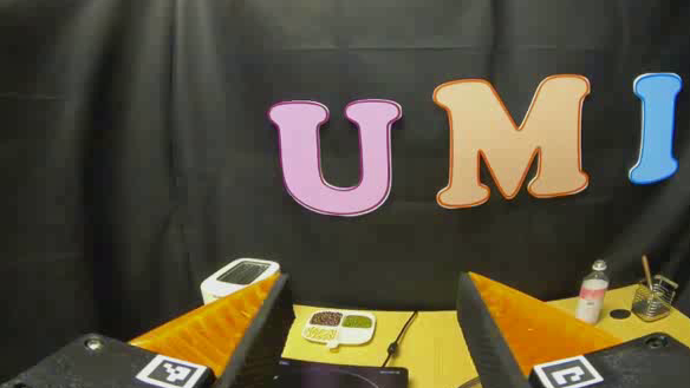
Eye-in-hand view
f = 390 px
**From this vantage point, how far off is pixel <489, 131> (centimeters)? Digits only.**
75.0

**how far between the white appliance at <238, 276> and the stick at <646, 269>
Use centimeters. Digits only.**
95.3

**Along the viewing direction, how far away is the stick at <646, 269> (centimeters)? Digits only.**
68.6

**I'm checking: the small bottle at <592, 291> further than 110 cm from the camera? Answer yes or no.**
no

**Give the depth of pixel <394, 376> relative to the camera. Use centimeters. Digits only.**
60.7

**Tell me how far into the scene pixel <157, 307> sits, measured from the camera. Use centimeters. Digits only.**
88.4

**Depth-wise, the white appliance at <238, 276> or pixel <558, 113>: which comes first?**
pixel <558, 113>

